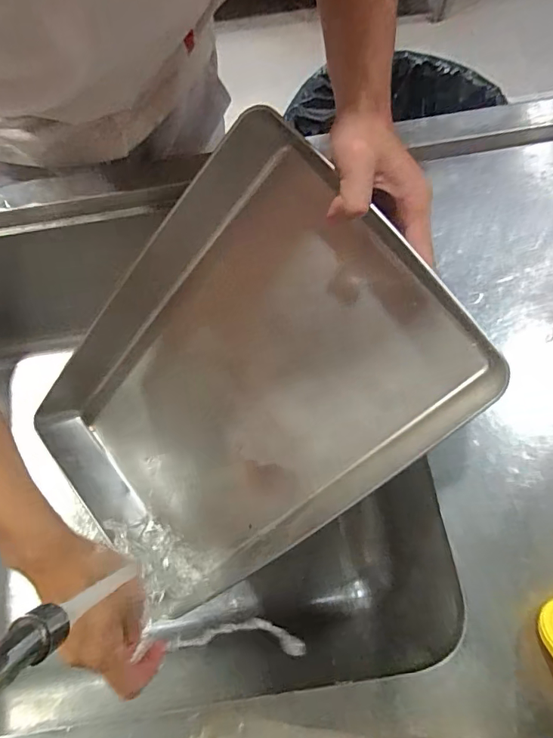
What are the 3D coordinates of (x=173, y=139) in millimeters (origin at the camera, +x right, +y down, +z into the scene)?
(-123, -269, 530)

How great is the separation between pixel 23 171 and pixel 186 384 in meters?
0.34

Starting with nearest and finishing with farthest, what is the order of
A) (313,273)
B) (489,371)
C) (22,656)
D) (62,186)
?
(22,656) → (489,371) → (313,273) → (62,186)

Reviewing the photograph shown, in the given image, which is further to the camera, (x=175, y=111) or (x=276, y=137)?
(x=175, y=111)

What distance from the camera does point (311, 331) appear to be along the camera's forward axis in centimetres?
41.9

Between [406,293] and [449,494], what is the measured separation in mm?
189

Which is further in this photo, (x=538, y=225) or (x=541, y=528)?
(x=538, y=225)

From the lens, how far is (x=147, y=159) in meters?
0.54

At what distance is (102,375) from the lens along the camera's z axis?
1.751 feet

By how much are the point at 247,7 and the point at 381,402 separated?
393mm

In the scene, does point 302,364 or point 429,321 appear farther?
point 302,364

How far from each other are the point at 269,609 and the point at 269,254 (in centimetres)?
47.8

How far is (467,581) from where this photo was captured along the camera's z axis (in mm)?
391

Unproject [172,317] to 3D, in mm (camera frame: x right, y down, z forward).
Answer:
(-114, -55, 483)

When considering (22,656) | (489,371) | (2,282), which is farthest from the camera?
(2,282)

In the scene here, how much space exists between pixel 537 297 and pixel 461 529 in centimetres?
25.7

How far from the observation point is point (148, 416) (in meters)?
0.51

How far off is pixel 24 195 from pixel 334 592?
2.049 feet

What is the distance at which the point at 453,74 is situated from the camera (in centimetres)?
93.8

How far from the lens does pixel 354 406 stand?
40.4 cm

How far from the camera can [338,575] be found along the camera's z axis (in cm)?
61.5

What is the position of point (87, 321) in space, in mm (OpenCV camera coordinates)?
(-337, -84, 781)

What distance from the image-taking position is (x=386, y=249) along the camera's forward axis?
373mm
